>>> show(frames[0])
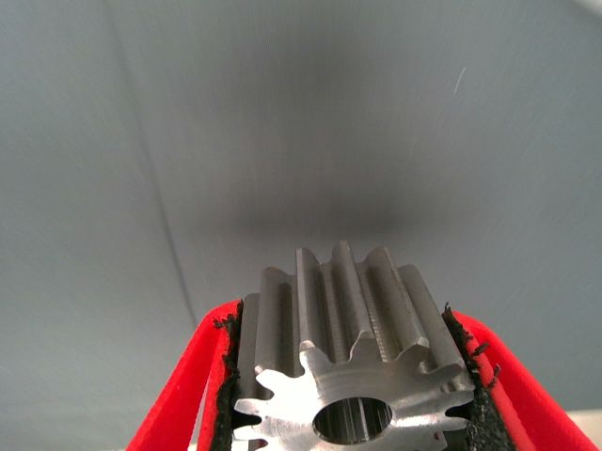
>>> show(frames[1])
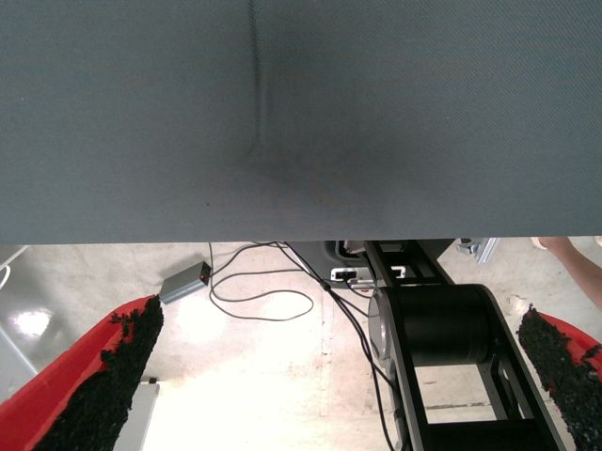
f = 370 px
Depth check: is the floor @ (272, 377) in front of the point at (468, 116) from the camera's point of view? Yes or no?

no

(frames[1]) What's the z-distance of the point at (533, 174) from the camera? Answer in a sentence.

From the look of it, the point at (533, 174) is 219 mm from the camera.

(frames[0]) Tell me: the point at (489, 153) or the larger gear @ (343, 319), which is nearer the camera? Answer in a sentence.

Looking at the point at (489, 153) and the larger gear @ (343, 319), what sits nearer the lens is the larger gear @ (343, 319).

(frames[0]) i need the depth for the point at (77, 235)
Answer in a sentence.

The distance between the lens and the point at (77, 235) is 172 mm.

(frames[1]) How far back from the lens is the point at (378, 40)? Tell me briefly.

The point at (378, 40) sits 170 mm from the camera.

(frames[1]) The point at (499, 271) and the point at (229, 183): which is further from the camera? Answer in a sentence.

Checking the point at (499, 271) against the point at (229, 183), the farther from the camera turns out to be the point at (499, 271).

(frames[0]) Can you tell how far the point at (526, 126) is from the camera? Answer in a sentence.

Relative to the camera, the point at (526, 126) sits at a depth of 161 mm.

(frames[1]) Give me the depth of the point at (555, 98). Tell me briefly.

The camera depth at the point at (555, 98) is 191 mm.

